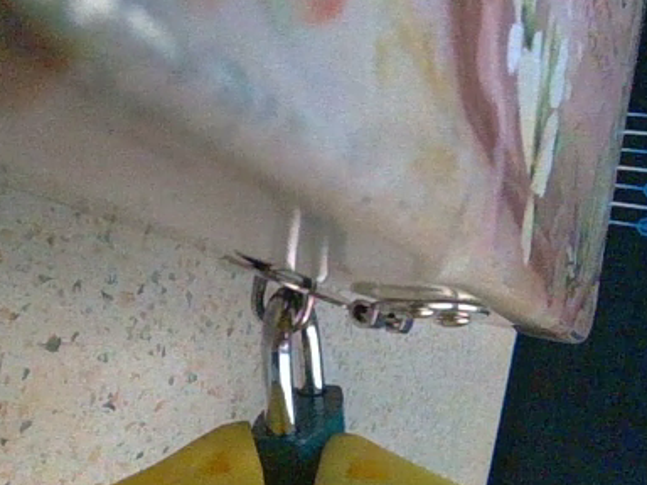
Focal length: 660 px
(1) Distance of the point at (16, 420) from the lens?
Solution: Roughly 12.2 cm
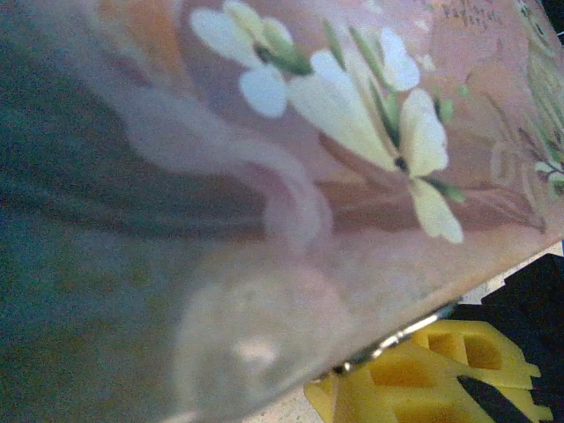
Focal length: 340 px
(2) Distance of the point at (555, 292) from the lens?
Solution: Roughly 11.7 cm
